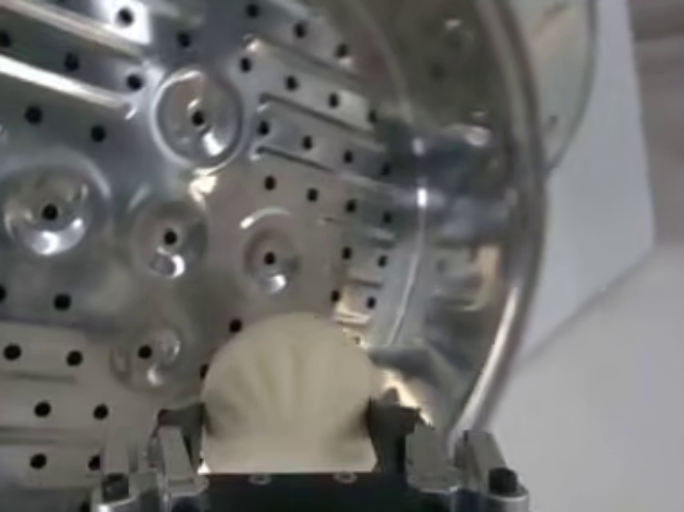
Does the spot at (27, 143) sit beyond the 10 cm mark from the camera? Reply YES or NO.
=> YES
